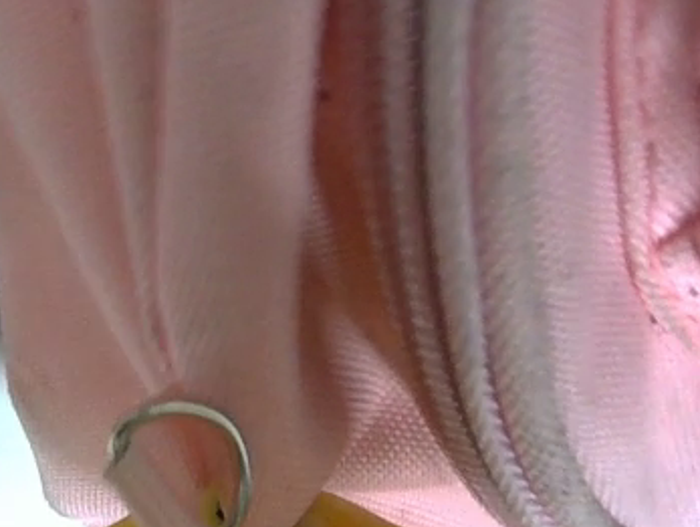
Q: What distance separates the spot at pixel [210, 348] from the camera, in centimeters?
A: Estimated at 7.5 cm.
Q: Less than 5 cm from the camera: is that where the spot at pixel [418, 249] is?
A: nope
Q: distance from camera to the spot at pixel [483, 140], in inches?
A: 3.0 in from the camera.
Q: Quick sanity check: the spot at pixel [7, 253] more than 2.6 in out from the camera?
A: yep
